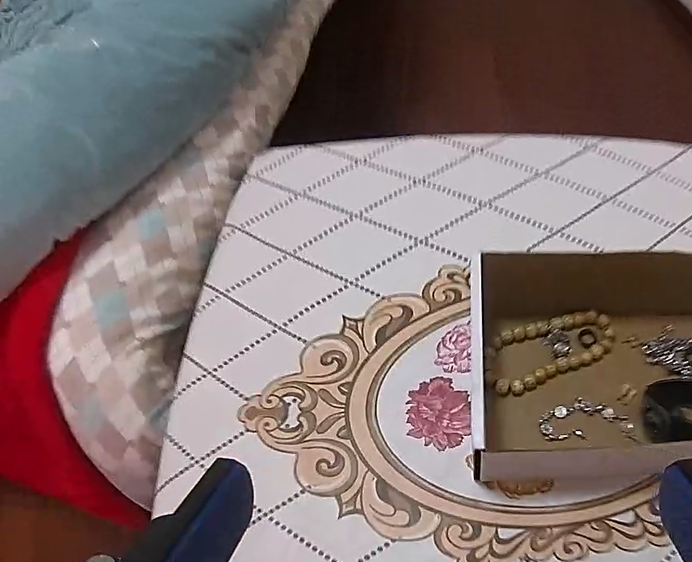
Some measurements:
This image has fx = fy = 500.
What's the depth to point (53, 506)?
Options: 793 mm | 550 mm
793 mm
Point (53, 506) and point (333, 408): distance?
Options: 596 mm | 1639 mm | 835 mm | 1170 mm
835 mm
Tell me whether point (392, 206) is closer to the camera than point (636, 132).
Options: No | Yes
Yes
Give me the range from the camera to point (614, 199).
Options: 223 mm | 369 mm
369 mm
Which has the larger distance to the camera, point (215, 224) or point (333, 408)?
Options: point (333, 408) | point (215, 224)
point (215, 224)
